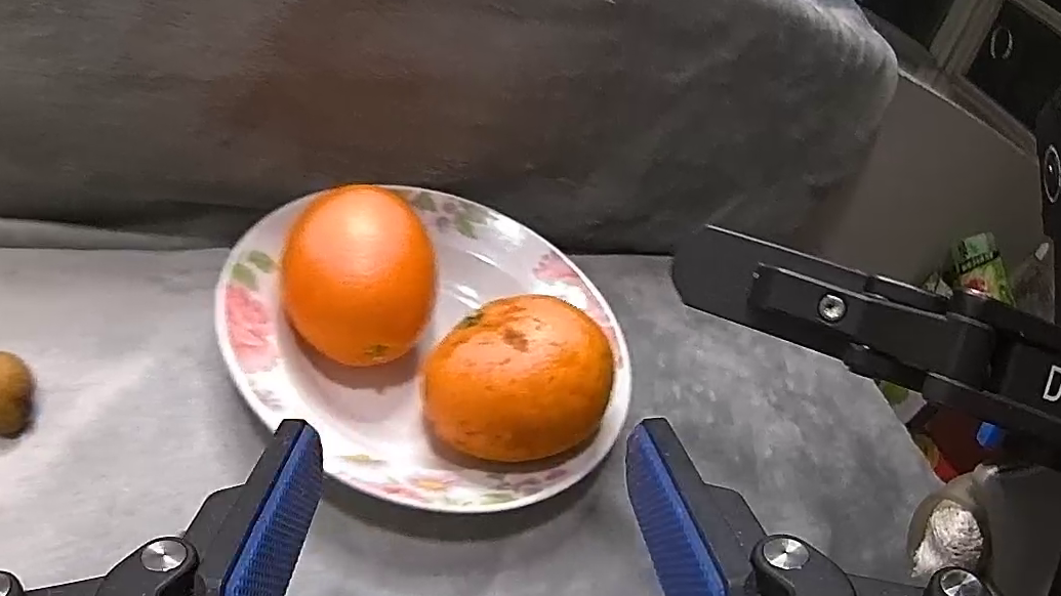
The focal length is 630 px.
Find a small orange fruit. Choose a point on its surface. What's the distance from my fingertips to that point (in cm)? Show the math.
Where the fingertips would meet: at (474, 432), depth: about 13.1 cm
Small orange fruit: at (359, 259), depth: about 23.6 cm
Ahead = object depth - fingertip depth = 23.6 - 13.1 = 10.5 cm
Right of the fingertips: about -4.3 cm
Down from the fingertips: about -3.8 cm
Distance = sqrt(ahead^2 + right^2 + down^2) = sqrt(10.5^2 + (-4.3)^2 + (-3.8)^2) = 12.0 cm
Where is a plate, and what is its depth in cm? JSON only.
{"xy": [364, 412], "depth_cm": 25.2}
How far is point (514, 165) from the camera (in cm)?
33.6
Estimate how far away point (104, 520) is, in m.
0.18
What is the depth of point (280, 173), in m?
0.29
